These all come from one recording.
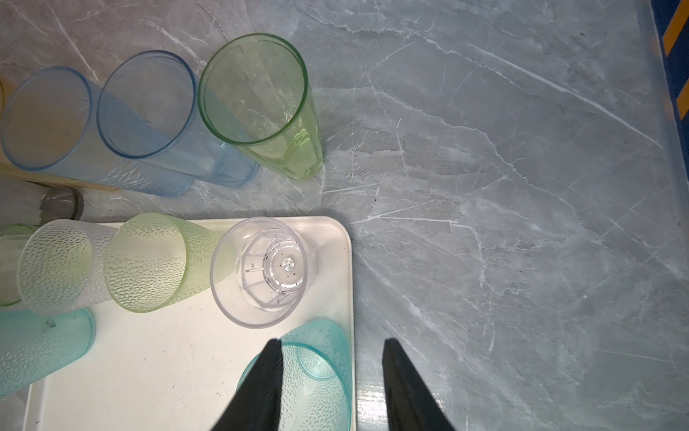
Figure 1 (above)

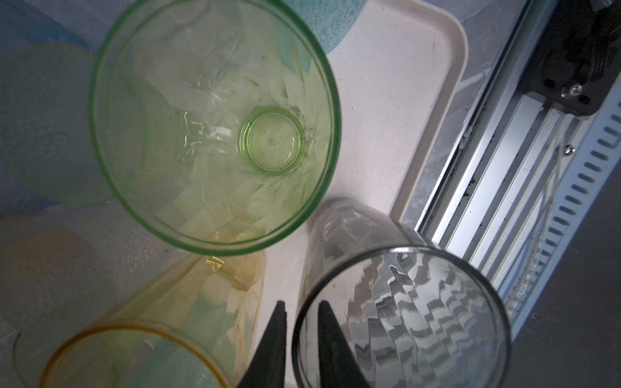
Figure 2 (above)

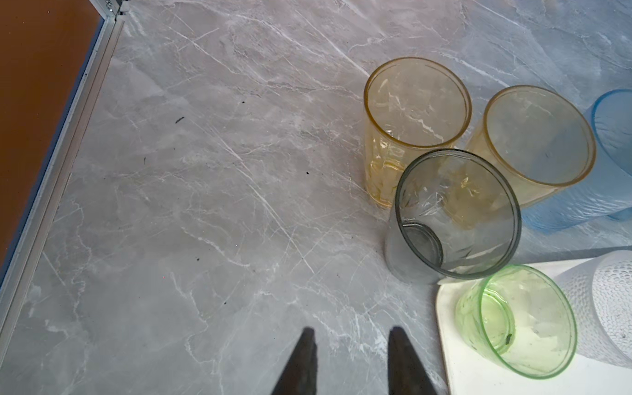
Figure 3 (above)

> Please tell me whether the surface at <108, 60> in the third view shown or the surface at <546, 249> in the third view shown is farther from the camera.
The surface at <108, 60> in the third view shown
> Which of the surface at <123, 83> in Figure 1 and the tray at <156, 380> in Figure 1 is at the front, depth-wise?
The surface at <123, 83> in Figure 1
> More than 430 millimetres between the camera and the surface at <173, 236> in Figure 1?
No
